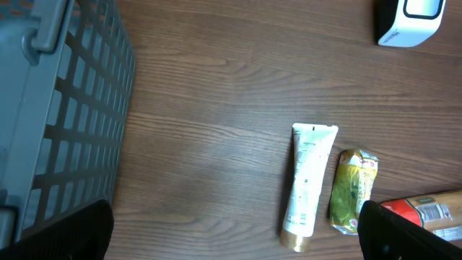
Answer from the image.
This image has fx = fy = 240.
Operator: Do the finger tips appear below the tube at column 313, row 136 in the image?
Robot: yes
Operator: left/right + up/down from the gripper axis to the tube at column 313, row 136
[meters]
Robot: right by 0.138 meters; down by 0.111 meters
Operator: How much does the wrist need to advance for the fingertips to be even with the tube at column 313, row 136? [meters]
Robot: 0.282 meters
